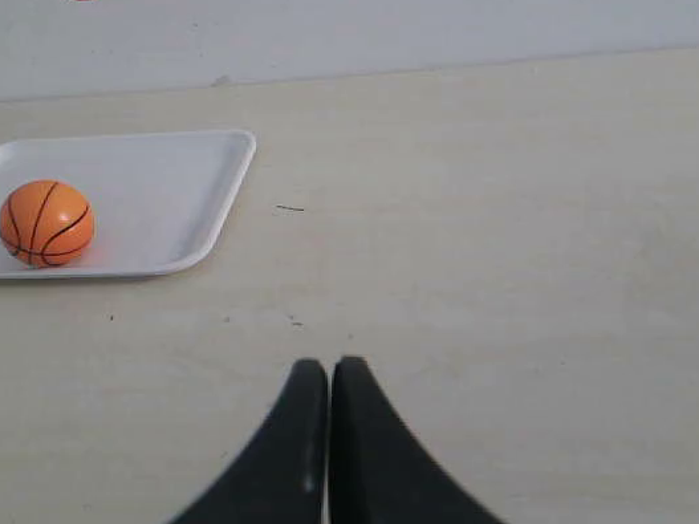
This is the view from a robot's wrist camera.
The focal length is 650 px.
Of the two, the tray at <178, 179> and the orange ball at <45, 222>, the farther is the tray.
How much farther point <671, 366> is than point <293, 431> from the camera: 23.7 centimeters.
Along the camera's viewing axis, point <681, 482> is 28.2 centimeters out.
